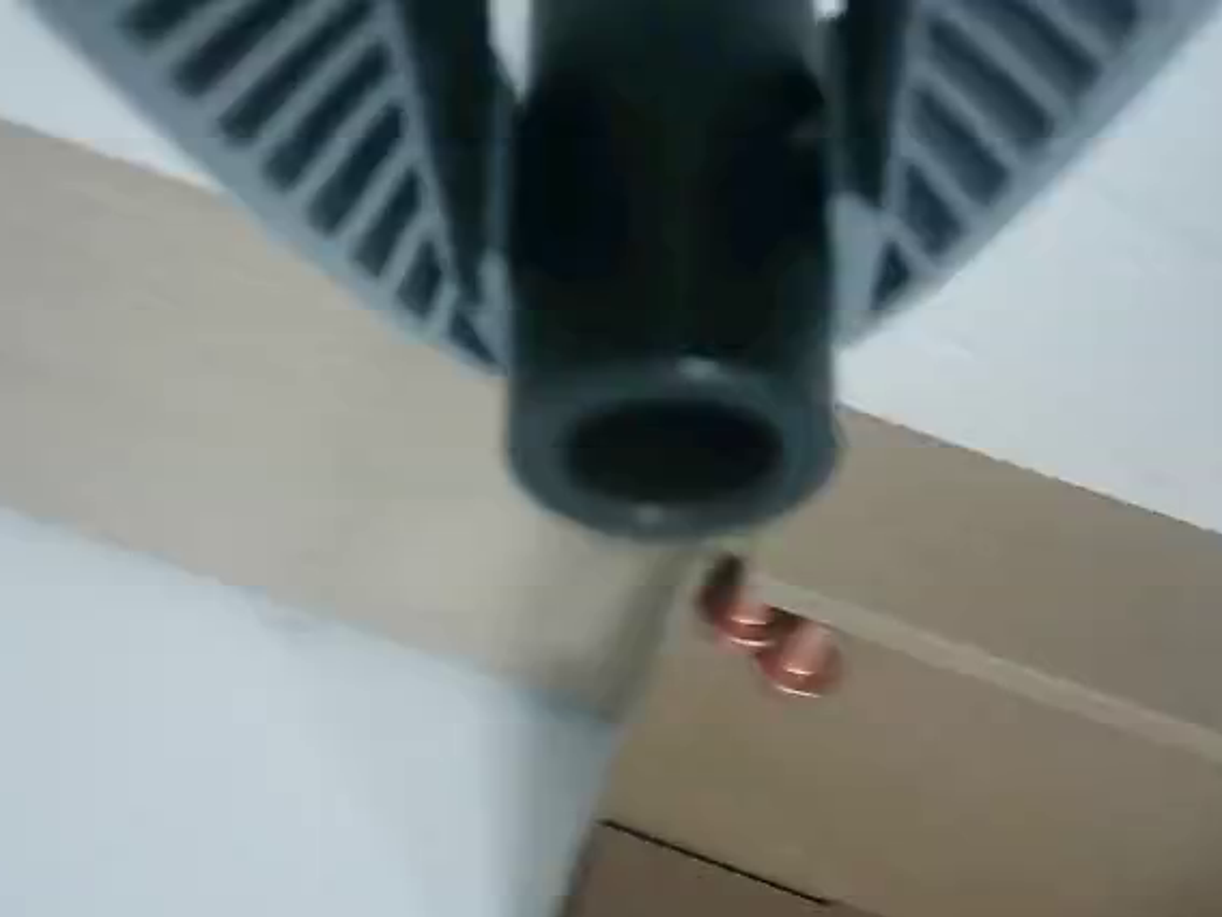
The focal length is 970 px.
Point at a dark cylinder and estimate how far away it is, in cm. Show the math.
Pixel: (670, 173)
Edge pixels: (513, 270), (829, 270)
Size in pixels = 829 - 513 = 316 px
True size: about 3.5 cm
Distance = focal length * true size / size in pixels = 970 * 3.5 / 316 = 10.7 cm
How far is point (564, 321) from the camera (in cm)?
10.4
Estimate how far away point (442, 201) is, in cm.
10.1
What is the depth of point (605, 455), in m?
0.116
